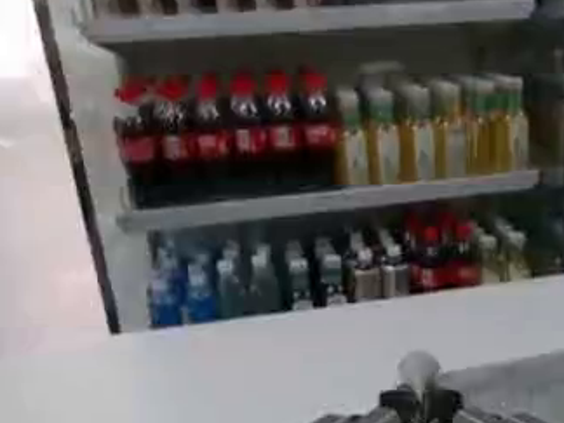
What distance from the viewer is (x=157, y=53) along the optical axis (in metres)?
1.478

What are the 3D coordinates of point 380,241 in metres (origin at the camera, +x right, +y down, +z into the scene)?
(0.234, 0.069, 1.337)

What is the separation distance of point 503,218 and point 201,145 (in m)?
0.749

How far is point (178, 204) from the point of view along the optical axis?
3.977 feet

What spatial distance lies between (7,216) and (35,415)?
1.618 metres

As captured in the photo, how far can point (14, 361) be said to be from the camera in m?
0.464

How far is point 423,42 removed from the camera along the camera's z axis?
1502mm

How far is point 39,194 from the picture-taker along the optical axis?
6.065 ft

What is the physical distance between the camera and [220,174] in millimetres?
1235

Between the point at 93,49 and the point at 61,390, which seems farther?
the point at 93,49

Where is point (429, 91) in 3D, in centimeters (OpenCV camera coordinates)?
(32.1, -26.1, 123.5)

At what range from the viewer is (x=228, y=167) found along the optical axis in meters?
1.231

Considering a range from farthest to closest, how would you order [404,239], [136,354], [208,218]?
[404,239]
[208,218]
[136,354]

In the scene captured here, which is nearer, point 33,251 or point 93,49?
point 93,49

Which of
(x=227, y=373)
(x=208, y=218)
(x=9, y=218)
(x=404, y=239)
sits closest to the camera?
(x=227, y=373)

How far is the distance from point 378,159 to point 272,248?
34.5cm

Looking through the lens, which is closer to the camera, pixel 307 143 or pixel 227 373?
pixel 227 373

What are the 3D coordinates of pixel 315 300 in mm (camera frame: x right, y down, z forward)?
(80, 201, 1303)

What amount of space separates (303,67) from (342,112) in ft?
0.879

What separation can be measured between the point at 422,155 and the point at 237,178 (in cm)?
39.3

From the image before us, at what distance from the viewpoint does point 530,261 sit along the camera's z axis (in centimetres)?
129.1

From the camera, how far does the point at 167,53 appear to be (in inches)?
58.14

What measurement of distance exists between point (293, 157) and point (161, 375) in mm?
853
